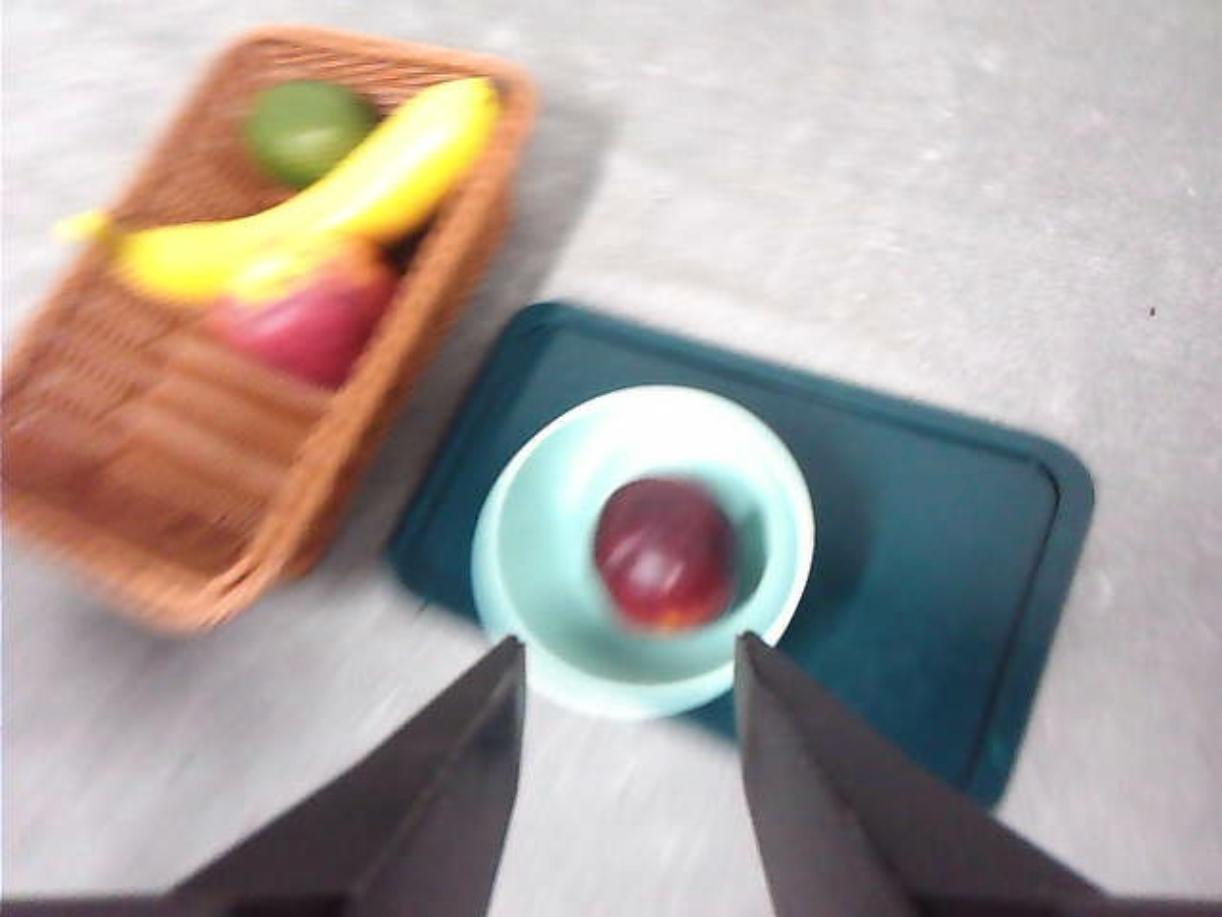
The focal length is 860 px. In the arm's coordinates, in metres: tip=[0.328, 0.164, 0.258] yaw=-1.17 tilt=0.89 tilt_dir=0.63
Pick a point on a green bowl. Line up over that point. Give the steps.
Green bowl: pixel (554, 652)
Spot straight below the gripper: (789, 820)
Gap right in the picture ≈ -0.075 m
Gap up in the picture ≈ 0.052 m
Picture right, in the arm's axes = (cos(yaw), sin(yaw)) = (cos(-1.17), sin(-1.17)) = (0.390, -0.921)
Picture up, in the arm's axes = (-sin(yaw), cos(yaw)) = (0.921, 0.390)
Move = gap right * picture right + gap up * picture up = -0.075 * (0.390, -0.921) + 0.052 * (0.921, 0.390) = (0.019, 0.089) m
Goal = tip + move = (0.328, 0.164) + (0.019, 0.089) = (0.347, 0.253) m
Length of the move = sqrt(0.019^2 + 0.089^2) = 0.091 m
Lined up before the move (within 0.02 m)? 0.091 >= 0.02, so no
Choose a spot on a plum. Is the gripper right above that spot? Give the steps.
Plum: pixel (663, 554)
Spot straight below the gripper: (789, 820)
Gap right in the picture ≈ -0.031 m
Gap up in the picture ≈ 0.080 m
Picture right, in the arm's axes = (cos(yaw), sin(yaw)) = (cos(-1.17), sin(-1.17)) = (0.390, -0.921)
Picture up, in the arm's axes = (-sin(yaw), cos(yaw)) = (0.921, 0.390)
Move = gap right * picture right + gap up * picture up = -0.031 * (0.390, -0.921) + 0.080 * (0.921, 0.390) = (0.062, 0.060) m
Goal = tip + move = (0.328, 0.164) + (0.062, 0.060) = (0.390, 0.224) m
Length of the move = sqrt(0.062^2 + 0.060^2) = 0.086 m
Lined up (within 0.02 m)? 0.086 >= 0.02, so no
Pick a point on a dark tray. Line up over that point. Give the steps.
Dark tray: pixel (957, 554)
Spot straight below the gripper: (789, 820)
Gap right in the picture ≈ 0.073 m
Gap up in the picture ≈ 0.094 m
Picture right, in the arm's axes = (cos(yaw), sin(yaw)) = (cos(-1.17), sin(-1.17)) = (0.390, -0.921)
Picture up, in the arm's axes = (-sin(yaw), cos(yaw)) = (0.921, 0.390)
Move = gap right * picture right + gap up * picture up = 0.073 * (0.390, -0.921) + 0.094 * (0.921, 0.390) = (0.115, -0.031) m
Goal = tip + move = (0.328, 0.164) + (0.115, -0.031) = (0.443, 0.133) m
Length of the move = sqrt(0.115^2 + (-0.031)^2) = 0.119 m
Lined up before the move (within 0.02 m)? 0.119 >= 0.02, so no
